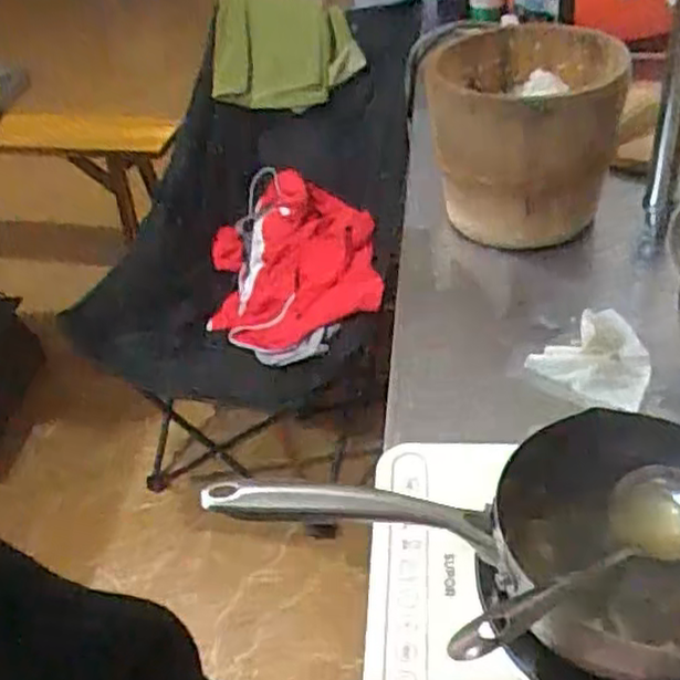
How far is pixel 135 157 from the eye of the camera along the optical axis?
1865 mm

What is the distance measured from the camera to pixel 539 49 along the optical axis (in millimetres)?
939

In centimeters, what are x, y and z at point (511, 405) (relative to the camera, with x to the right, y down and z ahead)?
(16.2, 6.2, 74.6)

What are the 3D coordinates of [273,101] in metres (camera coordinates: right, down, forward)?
(-0.139, -0.499, 1.643)

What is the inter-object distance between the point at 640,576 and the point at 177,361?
1081 millimetres

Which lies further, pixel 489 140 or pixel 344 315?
pixel 344 315

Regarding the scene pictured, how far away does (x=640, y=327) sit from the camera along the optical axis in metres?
0.79

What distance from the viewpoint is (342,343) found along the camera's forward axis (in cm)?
135.3

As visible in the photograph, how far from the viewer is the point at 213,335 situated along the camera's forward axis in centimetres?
150.9

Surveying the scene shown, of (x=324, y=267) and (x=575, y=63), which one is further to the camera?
(x=324, y=267)

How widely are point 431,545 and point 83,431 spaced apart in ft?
4.42

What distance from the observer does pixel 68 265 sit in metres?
2.13

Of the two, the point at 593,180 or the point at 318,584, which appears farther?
the point at 318,584

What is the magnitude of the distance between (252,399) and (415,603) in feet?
2.84

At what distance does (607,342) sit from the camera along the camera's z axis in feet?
2.49

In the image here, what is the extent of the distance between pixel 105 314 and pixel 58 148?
0.59 meters

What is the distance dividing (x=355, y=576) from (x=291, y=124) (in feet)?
2.94

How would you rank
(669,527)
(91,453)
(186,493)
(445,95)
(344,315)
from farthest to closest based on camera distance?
(91,453)
(186,493)
(344,315)
(445,95)
(669,527)

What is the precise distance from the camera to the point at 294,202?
1.59 meters

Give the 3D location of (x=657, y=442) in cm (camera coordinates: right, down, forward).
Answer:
(22.7, 7.4, 56.3)

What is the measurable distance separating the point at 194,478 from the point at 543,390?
3.158 ft

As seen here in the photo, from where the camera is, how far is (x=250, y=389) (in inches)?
55.29

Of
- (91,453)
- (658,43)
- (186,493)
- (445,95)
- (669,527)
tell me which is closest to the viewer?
(669,527)
